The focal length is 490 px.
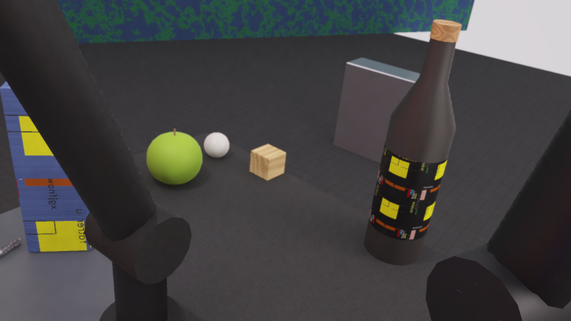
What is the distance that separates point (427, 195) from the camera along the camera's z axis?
591 millimetres

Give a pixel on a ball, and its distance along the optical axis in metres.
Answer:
(216, 144), 0.821 metres

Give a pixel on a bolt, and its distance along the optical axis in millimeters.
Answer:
(9, 246), 584 millimeters

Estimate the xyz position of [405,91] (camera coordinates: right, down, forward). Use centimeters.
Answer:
(53.0, -30.5, 217.8)

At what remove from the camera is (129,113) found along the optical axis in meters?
2.610

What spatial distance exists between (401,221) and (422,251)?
0.090 metres

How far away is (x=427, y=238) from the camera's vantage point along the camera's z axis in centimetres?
186.1

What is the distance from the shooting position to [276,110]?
2859mm

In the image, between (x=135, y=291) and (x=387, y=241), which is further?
(x=387, y=241)

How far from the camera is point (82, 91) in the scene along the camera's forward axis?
308 mm

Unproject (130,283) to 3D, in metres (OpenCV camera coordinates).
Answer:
(-0.133, 0.106, 0.423)

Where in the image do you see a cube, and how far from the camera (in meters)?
(267, 162), 0.780 meters

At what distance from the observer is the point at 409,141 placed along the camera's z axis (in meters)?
0.561

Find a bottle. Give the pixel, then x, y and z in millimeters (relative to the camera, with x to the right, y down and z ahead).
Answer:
(414, 156), at (148, -5, 565)

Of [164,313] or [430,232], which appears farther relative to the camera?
[430,232]

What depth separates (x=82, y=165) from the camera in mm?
335

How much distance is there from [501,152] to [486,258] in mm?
2519

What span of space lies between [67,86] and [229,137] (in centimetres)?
217.8

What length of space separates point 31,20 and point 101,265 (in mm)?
383

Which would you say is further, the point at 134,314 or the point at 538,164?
the point at 134,314

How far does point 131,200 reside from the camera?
373 millimetres
